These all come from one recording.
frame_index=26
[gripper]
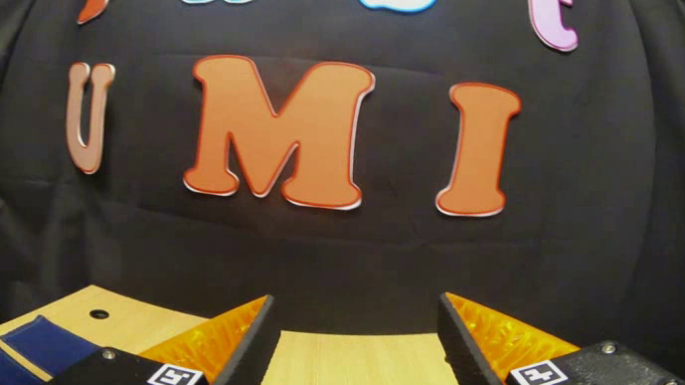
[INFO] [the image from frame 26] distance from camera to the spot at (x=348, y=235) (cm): 63.5
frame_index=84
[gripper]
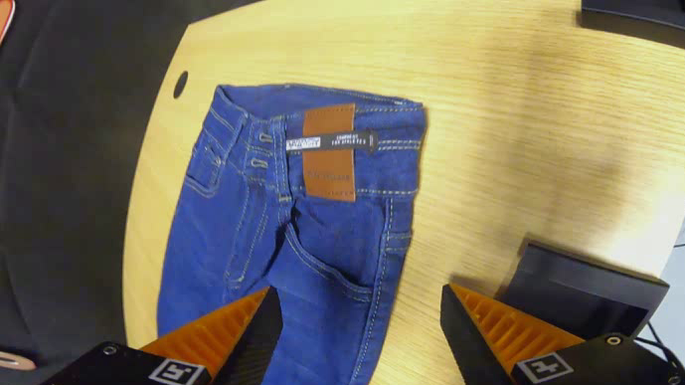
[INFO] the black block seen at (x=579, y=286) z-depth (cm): 10.2
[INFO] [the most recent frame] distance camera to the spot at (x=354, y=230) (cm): 16.7
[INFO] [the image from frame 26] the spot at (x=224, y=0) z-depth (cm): 52.7
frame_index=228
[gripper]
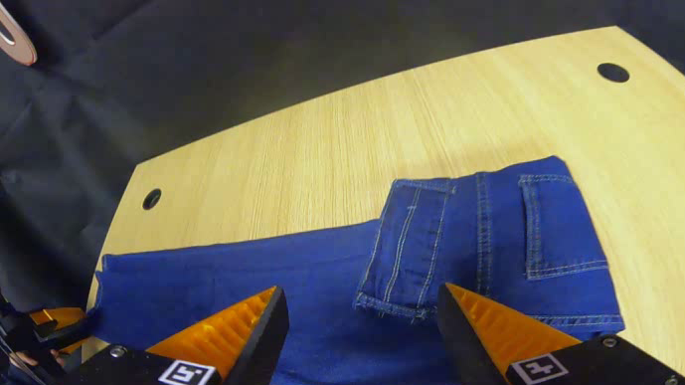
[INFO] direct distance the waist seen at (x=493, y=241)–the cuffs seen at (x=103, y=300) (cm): 59.4
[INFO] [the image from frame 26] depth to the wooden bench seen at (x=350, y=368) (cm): 57.1
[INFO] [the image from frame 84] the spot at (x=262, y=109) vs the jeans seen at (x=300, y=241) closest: jeans seen at (x=300, y=241)
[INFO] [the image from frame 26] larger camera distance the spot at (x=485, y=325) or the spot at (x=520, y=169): spot at (x=520, y=169)
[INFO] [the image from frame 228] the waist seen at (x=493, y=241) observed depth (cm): 24.2
